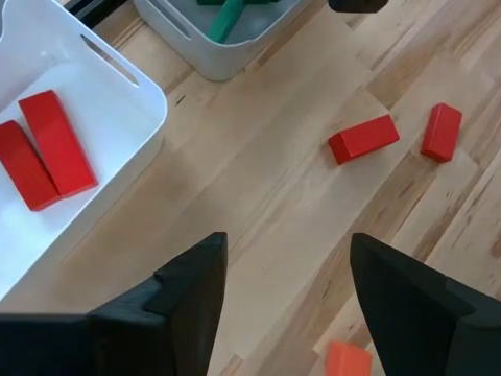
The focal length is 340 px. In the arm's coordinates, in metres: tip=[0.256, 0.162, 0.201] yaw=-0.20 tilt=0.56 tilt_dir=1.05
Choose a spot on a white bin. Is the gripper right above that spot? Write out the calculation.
White bin: pixel (126, 84)
Where the gripper would land: (231, 252)
Offset right in the image ~ -0.095 m
Offset up in the image ~ 0.137 m
Image right, in the arm's axes = (cos(yaw), sin(yaw)) = (cos(-0.20), sin(-0.20)) = (0.980, -0.199)
Image up, in the arm's axes = (-sin(yaw), cos(yaw)) = (0.199, 0.980)
Move = offset right * image right + offset up * image up = -0.095 * (0.980, -0.199) + 0.137 * (0.199, 0.980) = (-0.066, 0.153) m
Goal = tip + move = (0.256, 0.162) + (-0.066, 0.153) = (0.190, 0.315) m
Length of the move = sqrt((-0.066)**2 + 0.153**2) = 0.167 m
Lined up (within 0.02 m)? 0.167 >= 0.02, so no
